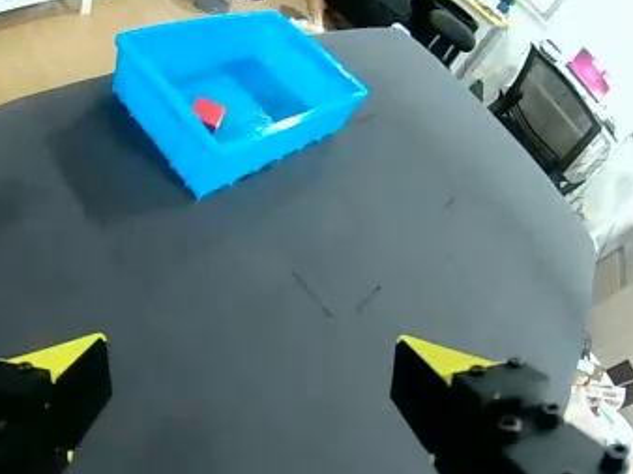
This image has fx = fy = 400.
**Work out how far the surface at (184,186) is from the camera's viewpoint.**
33.1 centimeters

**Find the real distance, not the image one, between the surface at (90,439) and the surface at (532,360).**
48.0 centimeters

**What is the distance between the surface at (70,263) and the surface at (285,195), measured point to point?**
20.9 centimeters

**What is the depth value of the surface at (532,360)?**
43.4 centimeters

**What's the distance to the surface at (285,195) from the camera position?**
38.1 centimeters

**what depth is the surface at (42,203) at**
25.7 centimeters

